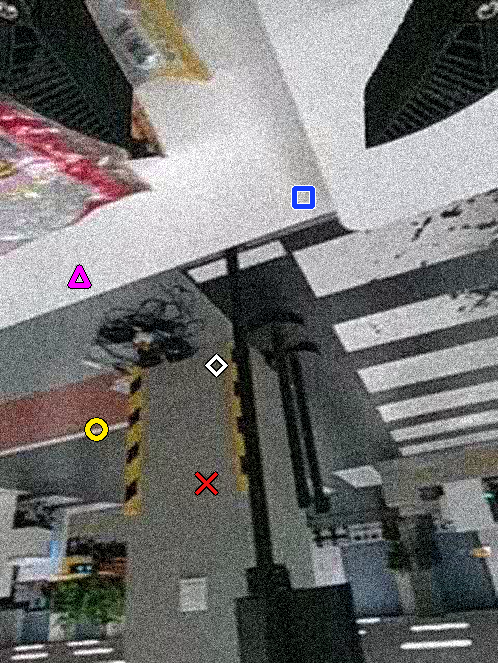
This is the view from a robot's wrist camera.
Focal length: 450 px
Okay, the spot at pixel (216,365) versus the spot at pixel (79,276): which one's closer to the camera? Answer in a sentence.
Depth-wise, of the spot at pixel (216,365) and the spot at pixel (79,276), the nearer is the spot at pixel (79,276).
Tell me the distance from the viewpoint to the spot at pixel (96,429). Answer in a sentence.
The z-distance from the camera to the spot at pixel (96,429) is 331 cm.
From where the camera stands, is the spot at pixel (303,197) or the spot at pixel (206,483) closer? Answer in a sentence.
Of the spot at pixel (303,197) and the spot at pixel (206,483), nearest the camera position is the spot at pixel (303,197).
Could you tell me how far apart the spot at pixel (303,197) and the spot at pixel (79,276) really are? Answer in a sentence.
The direct distance between the spot at pixel (303,197) and the spot at pixel (79,276) works out to 35 cm.
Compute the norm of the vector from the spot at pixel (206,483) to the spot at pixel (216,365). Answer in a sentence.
From the spot at pixel (206,483) to the spot at pixel (216,365) it is 60 cm.
